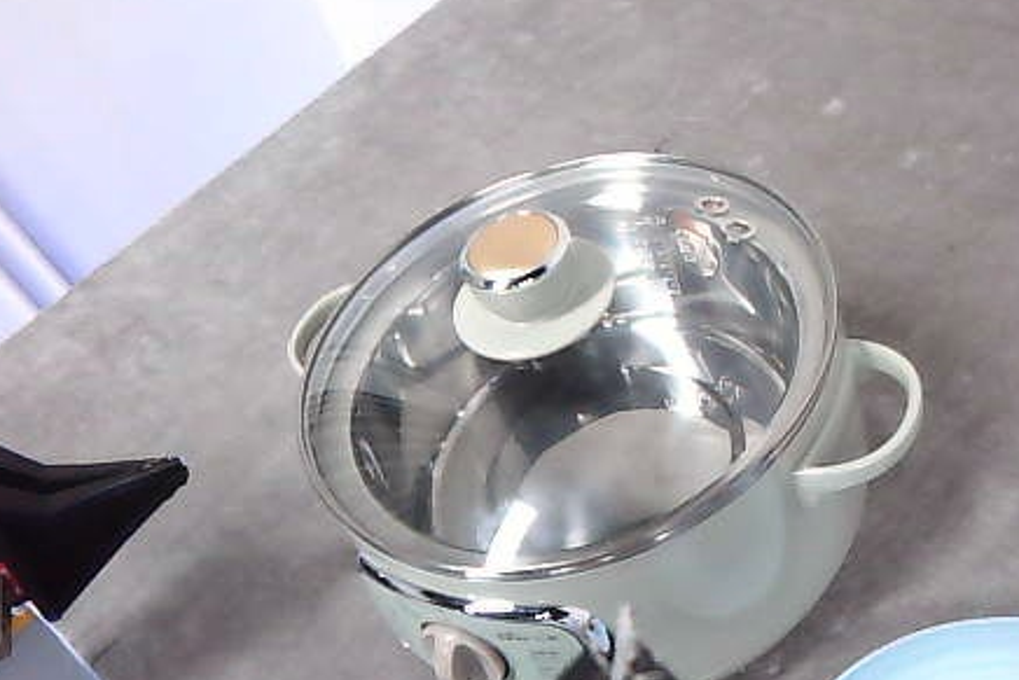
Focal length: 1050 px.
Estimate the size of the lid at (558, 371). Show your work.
Real size ≈ 23.5 cm
Opposite edges: (321, 491), (818, 242)
Apparent size = sqrt((818 - 321)^2 + (491 - 242)^2) = 556 px
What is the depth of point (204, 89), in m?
1.44
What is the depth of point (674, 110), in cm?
76.4
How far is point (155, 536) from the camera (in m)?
0.64
